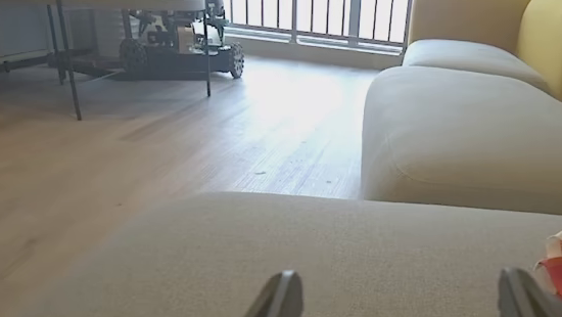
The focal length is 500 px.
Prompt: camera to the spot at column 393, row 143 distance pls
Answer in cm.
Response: Roughly 90.7 cm from the viewpoint.

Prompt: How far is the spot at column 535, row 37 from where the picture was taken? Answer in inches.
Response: Depth: 92.1 in.

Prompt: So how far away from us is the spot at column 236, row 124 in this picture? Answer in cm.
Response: I'd say 233.2 cm.

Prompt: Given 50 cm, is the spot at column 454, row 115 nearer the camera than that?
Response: no

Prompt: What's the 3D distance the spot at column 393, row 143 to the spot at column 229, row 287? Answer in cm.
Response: Around 59.0 cm, point to point.

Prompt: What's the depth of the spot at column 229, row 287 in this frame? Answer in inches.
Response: Depth: 15.1 in.

